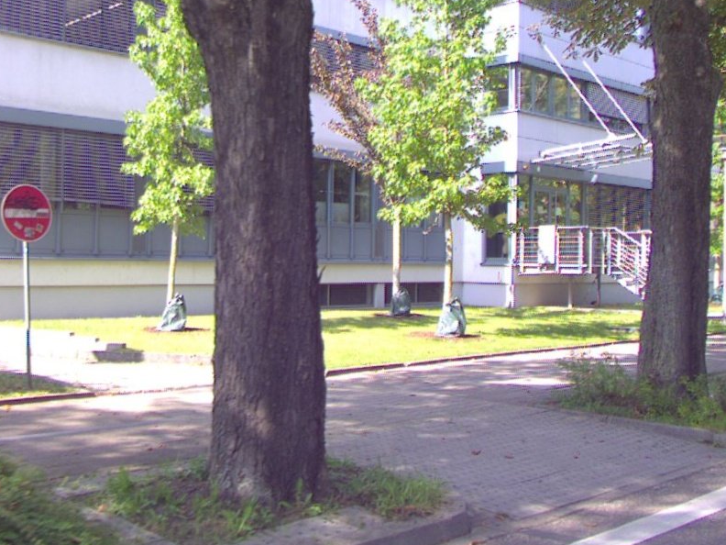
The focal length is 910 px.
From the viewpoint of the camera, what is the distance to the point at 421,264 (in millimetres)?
26719

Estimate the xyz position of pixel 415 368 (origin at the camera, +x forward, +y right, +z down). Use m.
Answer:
(12.67, 0.68, 1.25)

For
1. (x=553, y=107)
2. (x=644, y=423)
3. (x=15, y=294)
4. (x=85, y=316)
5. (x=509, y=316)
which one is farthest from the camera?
(x=553, y=107)

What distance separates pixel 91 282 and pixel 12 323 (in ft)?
8.68

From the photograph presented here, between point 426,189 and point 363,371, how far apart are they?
5317 mm

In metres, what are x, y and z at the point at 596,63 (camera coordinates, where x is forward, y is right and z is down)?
(30.28, 7.18, -6.34)

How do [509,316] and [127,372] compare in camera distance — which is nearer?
[127,372]

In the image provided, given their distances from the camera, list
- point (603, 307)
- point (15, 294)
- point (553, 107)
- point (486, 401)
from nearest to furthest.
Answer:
point (486, 401)
point (15, 294)
point (603, 307)
point (553, 107)

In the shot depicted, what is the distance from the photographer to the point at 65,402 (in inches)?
340

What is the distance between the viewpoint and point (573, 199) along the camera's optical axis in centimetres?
3470

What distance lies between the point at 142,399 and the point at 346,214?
15.7 metres

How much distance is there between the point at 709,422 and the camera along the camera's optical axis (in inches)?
363

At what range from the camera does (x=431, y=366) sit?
12.9m

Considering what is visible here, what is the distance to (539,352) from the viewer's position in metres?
15.1

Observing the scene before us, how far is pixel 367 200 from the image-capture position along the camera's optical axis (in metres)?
25.8

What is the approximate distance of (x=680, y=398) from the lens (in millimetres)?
9889

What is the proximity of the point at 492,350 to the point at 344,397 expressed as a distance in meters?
5.37

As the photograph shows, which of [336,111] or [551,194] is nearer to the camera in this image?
[336,111]

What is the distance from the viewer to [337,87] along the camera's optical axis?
19945 mm

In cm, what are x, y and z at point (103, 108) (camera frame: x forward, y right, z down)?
(1850, -543, -332)

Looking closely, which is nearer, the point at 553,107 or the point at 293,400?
the point at 293,400

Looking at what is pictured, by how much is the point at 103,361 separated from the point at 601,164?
21204 mm

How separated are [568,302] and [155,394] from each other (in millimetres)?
21645
